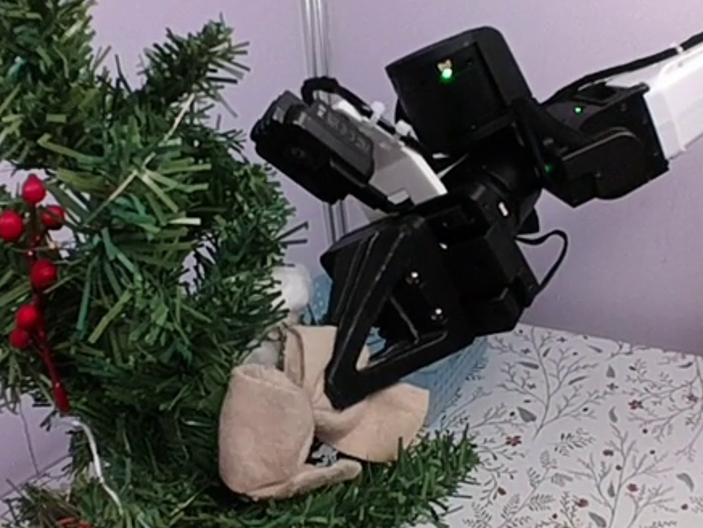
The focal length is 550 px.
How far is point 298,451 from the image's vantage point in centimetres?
18.1

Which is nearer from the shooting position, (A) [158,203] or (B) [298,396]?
(A) [158,203]

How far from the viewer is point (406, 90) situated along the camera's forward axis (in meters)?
0.297

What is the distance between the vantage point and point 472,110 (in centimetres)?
29.1

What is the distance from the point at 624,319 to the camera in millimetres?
759

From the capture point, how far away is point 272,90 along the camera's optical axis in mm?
866

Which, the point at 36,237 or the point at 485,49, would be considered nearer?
the point at 36,237

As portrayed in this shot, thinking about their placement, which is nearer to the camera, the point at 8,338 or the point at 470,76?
the point at 8,338

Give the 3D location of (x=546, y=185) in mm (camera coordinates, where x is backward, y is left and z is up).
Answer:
(-311, -116, 47)

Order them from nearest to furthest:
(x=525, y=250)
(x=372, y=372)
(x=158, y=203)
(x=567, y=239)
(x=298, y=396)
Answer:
(x=158, y=203), (x=298, y=396), (x=372, y=372), (x=567, y=239), (x=525, y=250)

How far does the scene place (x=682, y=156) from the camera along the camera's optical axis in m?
0.633

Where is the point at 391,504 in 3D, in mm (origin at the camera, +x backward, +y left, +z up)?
(-190, -14, -89)

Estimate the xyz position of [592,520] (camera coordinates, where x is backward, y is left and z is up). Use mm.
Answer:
(-427, -217, -234)

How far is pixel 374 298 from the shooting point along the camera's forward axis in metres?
0.233

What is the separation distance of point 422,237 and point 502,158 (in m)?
0.097

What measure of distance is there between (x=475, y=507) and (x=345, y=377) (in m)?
0.330

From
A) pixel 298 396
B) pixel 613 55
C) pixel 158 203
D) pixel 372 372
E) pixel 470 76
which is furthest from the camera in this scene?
pixel 613 55

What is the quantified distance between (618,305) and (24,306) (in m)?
0.794

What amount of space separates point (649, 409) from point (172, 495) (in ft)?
1.871

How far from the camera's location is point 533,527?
0.435 meters

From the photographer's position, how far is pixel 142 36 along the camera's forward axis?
657mm

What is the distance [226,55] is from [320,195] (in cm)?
10.0

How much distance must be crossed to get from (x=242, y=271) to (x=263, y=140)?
6.8 cm
